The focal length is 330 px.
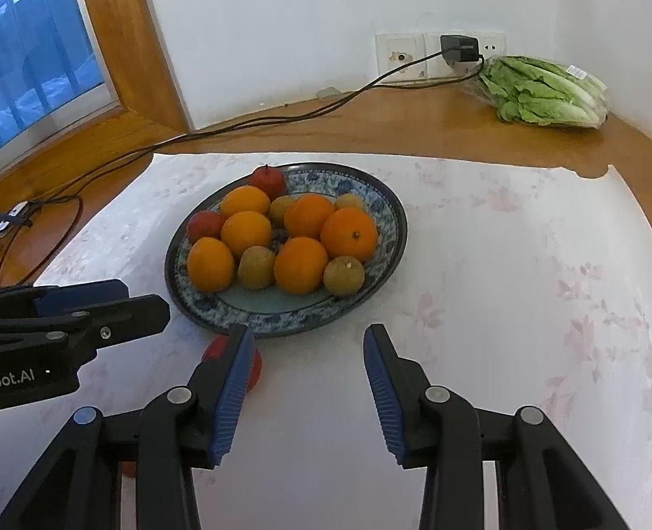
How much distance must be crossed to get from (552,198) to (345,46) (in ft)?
1.30

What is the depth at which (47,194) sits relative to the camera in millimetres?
451

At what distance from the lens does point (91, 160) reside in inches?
17.71

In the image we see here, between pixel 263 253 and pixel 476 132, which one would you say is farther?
pixel 476 132

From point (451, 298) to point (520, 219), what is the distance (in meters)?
0.10

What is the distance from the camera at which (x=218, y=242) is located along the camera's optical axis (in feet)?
0.67

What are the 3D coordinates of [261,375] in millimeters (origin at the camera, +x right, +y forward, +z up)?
(-36, 173, -62)

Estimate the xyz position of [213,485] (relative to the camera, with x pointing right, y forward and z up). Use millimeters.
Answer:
(-54, 130, -112)

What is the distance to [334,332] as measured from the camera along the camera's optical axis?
0.19m

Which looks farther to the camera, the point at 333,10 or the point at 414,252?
the point at 333,10

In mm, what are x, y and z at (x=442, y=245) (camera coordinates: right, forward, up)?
(82, 219, 13)

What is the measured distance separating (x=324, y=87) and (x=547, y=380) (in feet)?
1.68

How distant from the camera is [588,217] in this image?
0.681 feet

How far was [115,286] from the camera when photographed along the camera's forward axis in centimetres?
16.3

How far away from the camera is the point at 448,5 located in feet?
1.30

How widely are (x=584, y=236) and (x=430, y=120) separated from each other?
0.839ft

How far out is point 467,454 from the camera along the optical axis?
57 millimetres

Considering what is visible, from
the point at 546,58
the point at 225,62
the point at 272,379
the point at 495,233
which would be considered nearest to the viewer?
the point at 272,379

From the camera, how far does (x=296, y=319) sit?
186 millimetres

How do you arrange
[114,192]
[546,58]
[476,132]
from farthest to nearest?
[546,58] → [114,192] → [476,132]

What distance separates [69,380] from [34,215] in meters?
0.57

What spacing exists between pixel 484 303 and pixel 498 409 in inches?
2.63

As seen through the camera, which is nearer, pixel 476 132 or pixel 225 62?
pixel 476 132
